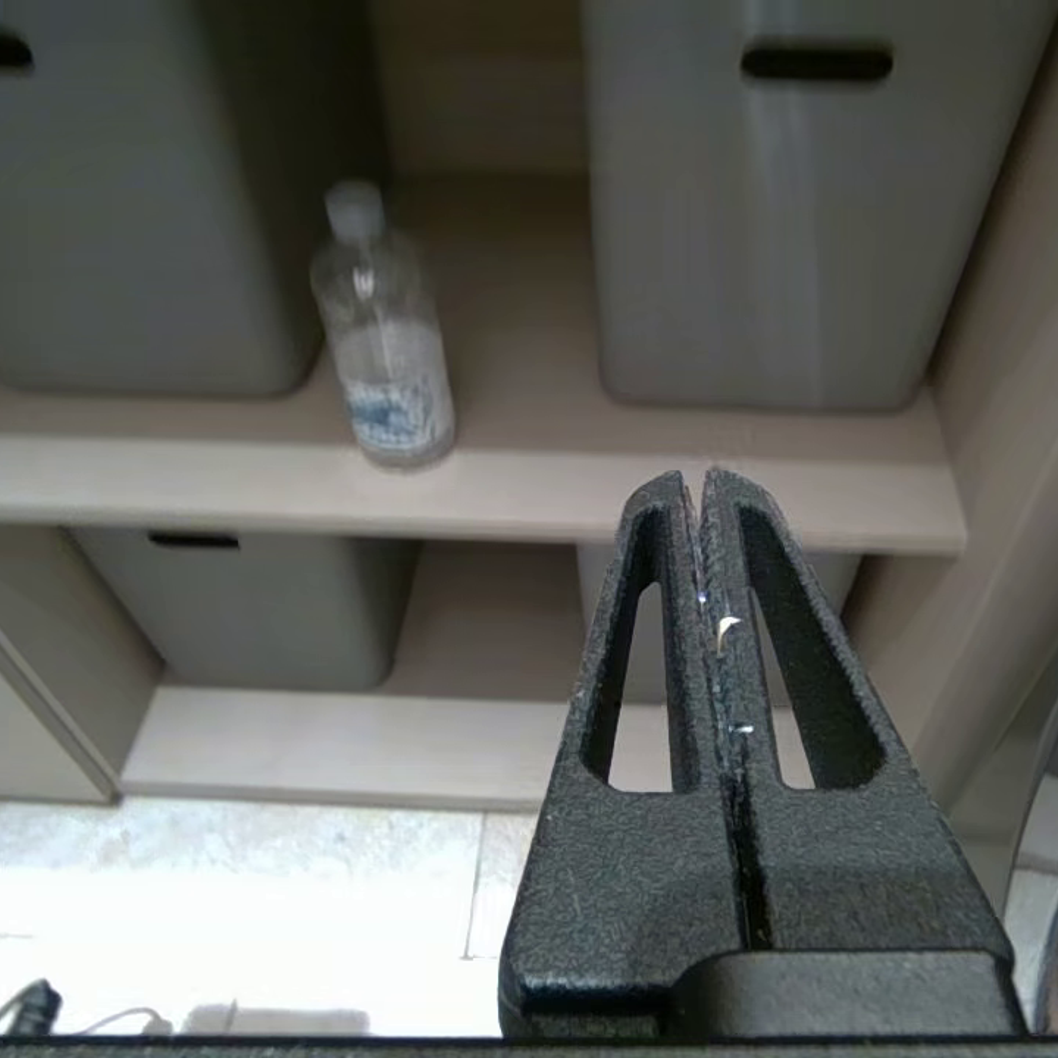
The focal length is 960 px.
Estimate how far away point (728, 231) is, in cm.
58.5
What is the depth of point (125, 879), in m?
0.924
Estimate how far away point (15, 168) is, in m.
0.561
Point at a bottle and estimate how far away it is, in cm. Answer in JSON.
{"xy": [369, 274], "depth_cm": 56.8}
